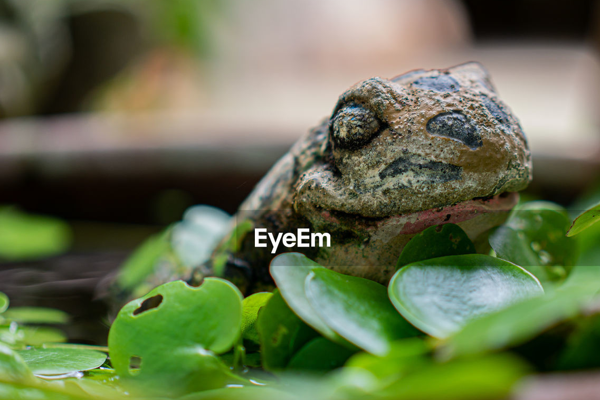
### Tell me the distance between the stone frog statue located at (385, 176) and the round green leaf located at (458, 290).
Measured point to point, the stone frog statue located at (385, 176) and the round green leaf located at (458, 290) are 39 mm apart.

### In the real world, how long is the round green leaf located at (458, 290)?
At its longest, the round green leaf located at (458, 290) measures roughly 35 mm.

